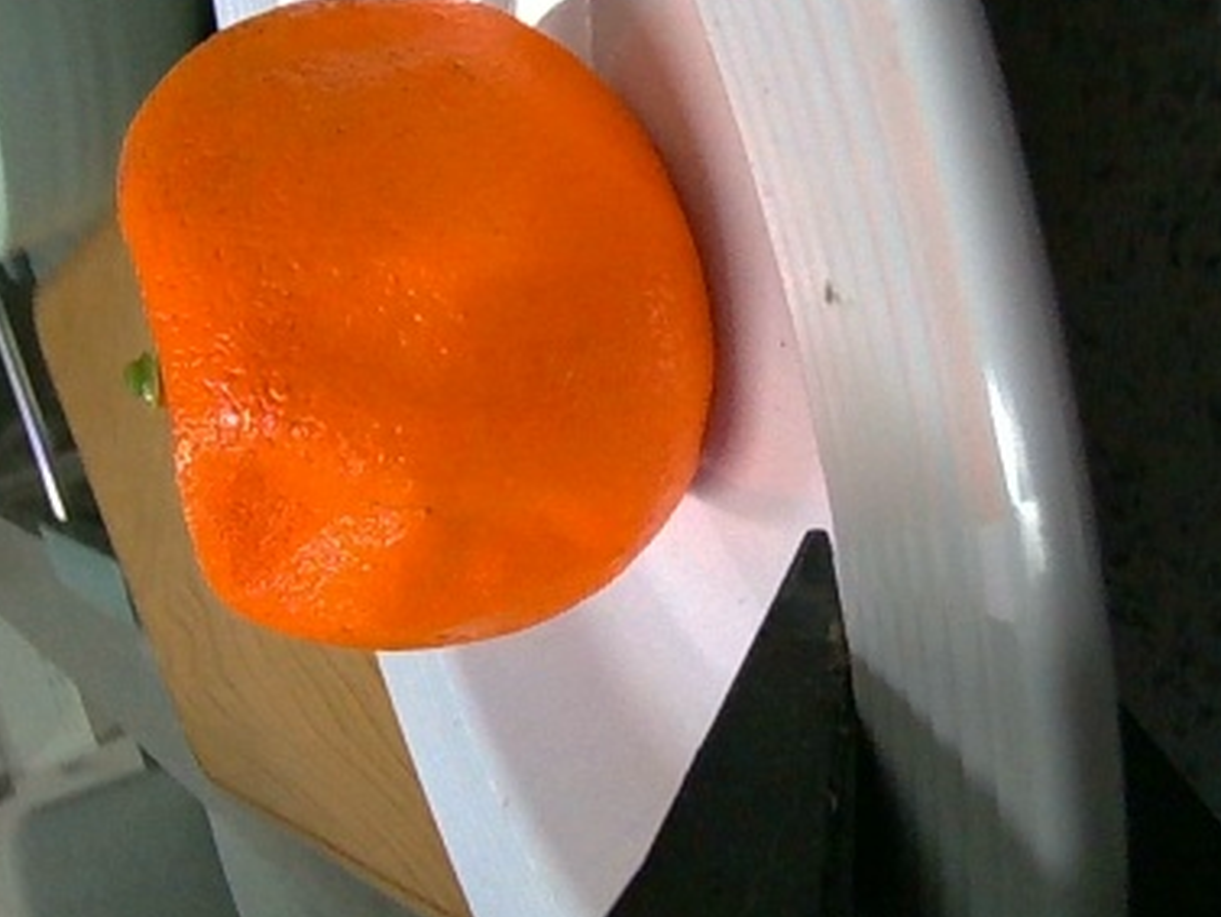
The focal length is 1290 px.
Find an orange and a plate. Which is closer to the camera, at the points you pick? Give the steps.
Orange: pixel (416, 312), depth: about 12.5 cm
Plate: pixel (788, 69), depth: about 6.9 cm
Comparison: 6.9 < 12.5
Closer to the camera: plate
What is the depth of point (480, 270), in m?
0.128
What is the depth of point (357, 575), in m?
0.129
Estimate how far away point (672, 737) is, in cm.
17.5
